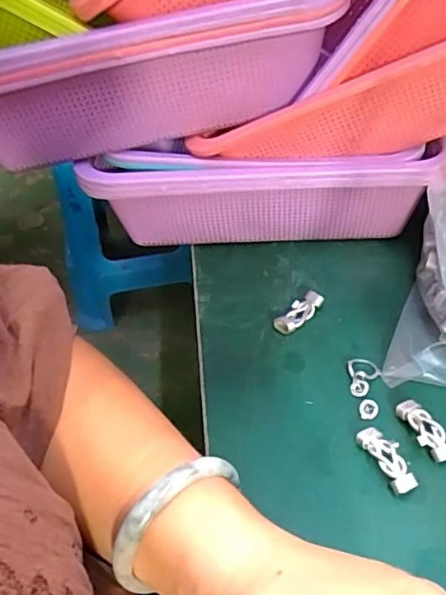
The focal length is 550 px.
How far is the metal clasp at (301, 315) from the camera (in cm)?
42.8
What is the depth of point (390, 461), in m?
0.334
